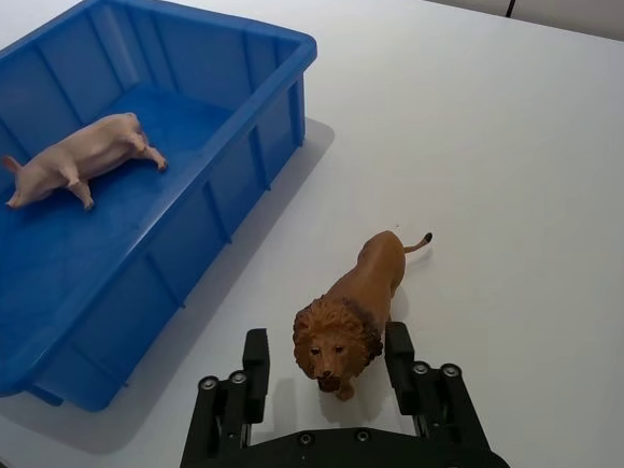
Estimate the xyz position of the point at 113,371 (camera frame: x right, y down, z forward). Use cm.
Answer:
(-9.1, 6.3, 19.3)

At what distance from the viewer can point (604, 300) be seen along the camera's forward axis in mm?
222

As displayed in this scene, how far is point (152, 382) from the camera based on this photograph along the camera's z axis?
206mm

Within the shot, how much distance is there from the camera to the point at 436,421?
0.13 meters

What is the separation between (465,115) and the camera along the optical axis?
1.058ft

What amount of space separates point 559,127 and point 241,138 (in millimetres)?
240

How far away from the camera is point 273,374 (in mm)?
206

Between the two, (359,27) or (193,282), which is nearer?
(193,282)

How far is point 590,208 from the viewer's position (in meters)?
0.26

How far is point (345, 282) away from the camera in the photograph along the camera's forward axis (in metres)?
0.18

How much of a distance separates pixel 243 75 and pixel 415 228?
15.9 centimetres

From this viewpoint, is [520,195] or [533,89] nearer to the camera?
[520,195]

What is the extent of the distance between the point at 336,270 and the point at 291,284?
2.7 cm

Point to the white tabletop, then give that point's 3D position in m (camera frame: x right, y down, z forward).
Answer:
[530, 137], at (0.159, -0.070, 0.305)

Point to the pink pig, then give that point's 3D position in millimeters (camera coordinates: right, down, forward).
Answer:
(73,162), at (-148, -44, 261)

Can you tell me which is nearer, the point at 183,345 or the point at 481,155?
the point at 183,345

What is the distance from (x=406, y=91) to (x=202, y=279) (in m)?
0.22

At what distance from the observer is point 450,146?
0.988ft

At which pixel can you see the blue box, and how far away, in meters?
(215, 25), 0.276 meters

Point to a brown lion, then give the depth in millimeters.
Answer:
(355,299), 169 millimeters

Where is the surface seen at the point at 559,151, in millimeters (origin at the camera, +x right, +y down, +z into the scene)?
(174, -58, 294)
